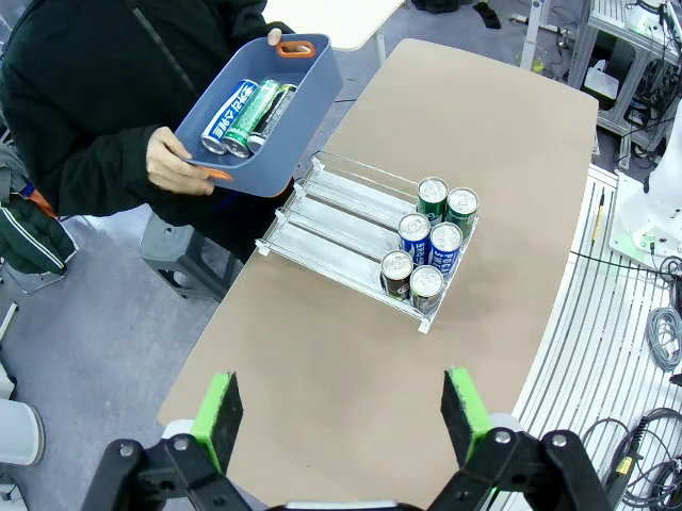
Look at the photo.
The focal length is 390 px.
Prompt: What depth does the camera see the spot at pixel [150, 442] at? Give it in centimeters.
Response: 151.4 cm

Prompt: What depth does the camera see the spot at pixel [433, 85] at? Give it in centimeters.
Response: 89.9 cm

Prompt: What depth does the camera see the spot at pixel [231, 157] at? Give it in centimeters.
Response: 60.9 cm

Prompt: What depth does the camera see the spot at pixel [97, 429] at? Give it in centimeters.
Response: 156.4 cm

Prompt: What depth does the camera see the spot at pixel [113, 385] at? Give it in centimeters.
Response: 165.2 cm

